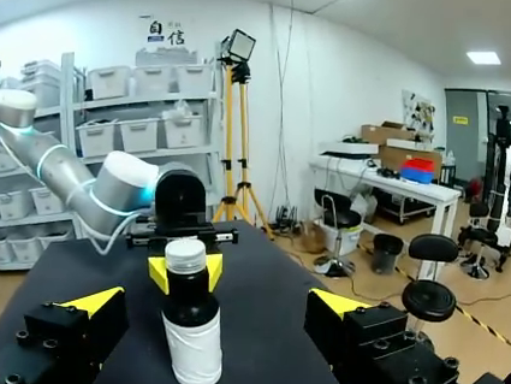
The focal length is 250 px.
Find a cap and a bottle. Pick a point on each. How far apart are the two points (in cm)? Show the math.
Cap: pixel (184, 255), depth ≈ 22.7 cm
Bottle: pixel (190, 313), depth ≈ 23.1 cm
Gap across the image ≈ 5.9 cm
Depth gap = 23.1 − 22.7 = 0.4 cm
Straight-line distance = √(gap across the image² + depth gap²) = √(5.9² + 0.4²) = 5.9 cm
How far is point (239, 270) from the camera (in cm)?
56.9
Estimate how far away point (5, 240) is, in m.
1.54
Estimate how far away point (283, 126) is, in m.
2.53
